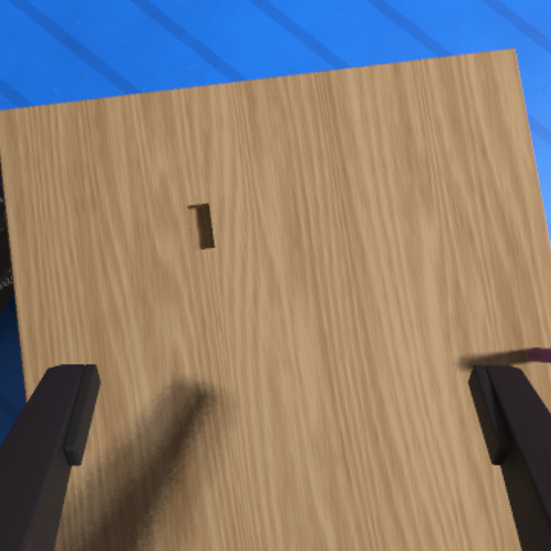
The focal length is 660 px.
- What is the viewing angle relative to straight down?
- 6°.
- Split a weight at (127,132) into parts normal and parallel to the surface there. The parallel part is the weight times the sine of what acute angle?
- 0°.
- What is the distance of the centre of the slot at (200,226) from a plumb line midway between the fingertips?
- 5 cm.
